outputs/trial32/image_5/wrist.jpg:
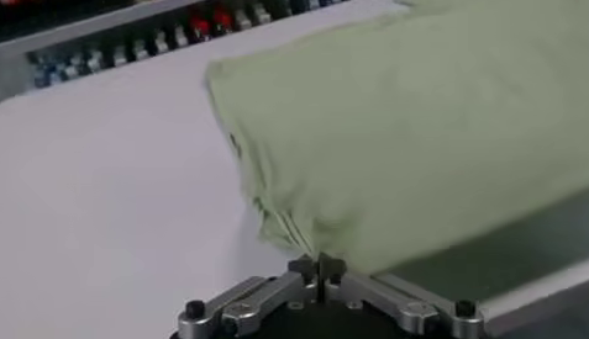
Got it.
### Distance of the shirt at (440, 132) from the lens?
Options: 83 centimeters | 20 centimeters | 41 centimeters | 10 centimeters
41 centimeters

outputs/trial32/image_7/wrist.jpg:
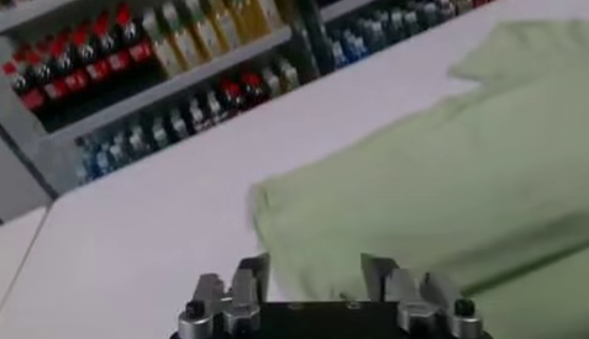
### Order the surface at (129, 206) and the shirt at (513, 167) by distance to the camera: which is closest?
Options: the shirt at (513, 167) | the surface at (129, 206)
the shirt at (513, 167)

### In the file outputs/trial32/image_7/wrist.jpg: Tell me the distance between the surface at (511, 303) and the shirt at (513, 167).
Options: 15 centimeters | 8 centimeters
15 centimeters

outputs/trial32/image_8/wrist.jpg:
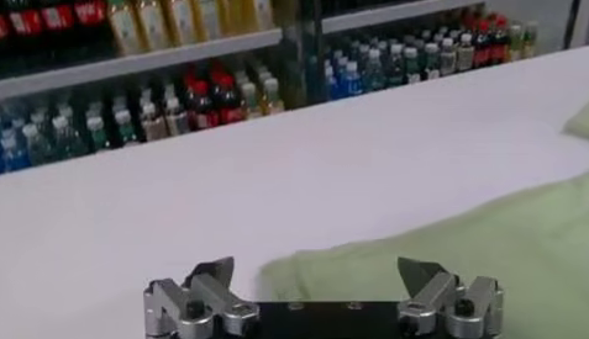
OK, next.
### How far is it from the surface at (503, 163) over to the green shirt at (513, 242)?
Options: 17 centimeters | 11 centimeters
11 centimeters

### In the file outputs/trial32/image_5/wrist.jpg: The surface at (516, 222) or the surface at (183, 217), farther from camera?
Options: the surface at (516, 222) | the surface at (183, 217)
the surface at (183, 217)

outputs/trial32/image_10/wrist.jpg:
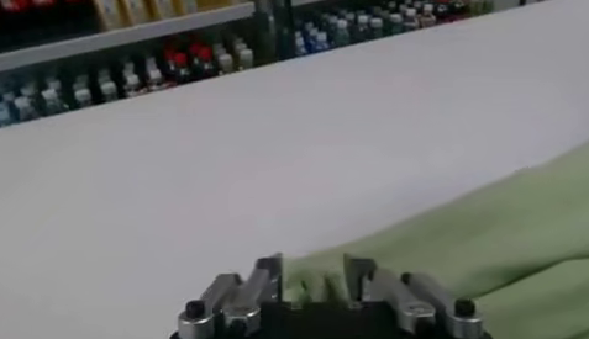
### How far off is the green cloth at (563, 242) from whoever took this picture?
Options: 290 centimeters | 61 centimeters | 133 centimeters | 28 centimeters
28 centimeters

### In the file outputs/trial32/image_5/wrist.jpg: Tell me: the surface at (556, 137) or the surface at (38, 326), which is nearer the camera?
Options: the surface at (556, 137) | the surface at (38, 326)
the surface at (38, 326)

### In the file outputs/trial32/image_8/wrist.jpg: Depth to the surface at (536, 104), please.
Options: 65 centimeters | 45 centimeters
45 centimeters

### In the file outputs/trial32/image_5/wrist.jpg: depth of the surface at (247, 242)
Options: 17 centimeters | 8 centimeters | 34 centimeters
34 centimeters

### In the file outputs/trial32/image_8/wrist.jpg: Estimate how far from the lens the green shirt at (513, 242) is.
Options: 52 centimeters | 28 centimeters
28 centimeters

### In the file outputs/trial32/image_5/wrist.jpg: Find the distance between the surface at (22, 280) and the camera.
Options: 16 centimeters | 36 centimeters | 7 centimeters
36 centimeters

